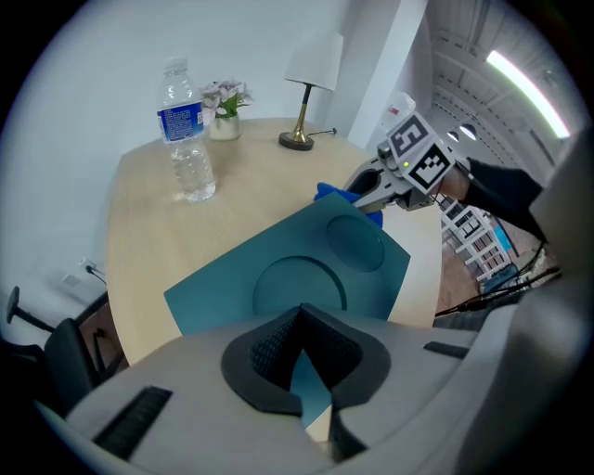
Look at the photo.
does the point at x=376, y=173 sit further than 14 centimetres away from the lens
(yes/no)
Yes.
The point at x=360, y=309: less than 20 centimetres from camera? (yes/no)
Yes.
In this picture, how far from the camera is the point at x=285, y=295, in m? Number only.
0.110
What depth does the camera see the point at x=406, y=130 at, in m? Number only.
0.144
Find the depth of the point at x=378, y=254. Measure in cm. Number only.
15.7
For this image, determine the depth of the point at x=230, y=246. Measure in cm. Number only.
19.4
